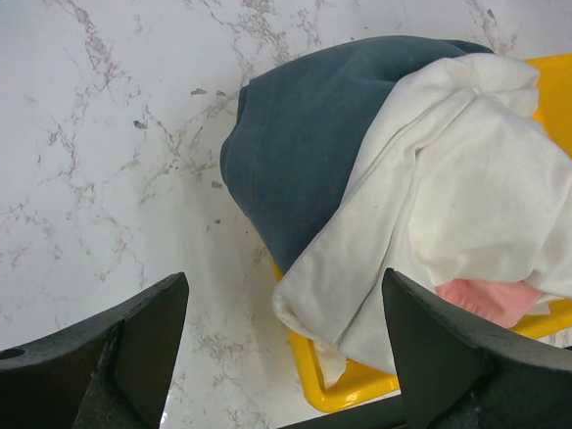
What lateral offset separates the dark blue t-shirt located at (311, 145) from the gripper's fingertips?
right 0.7 inches
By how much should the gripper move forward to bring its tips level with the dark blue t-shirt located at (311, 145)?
approximately 4.5 inches
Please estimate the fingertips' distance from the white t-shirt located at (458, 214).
approximately 5.9 inches
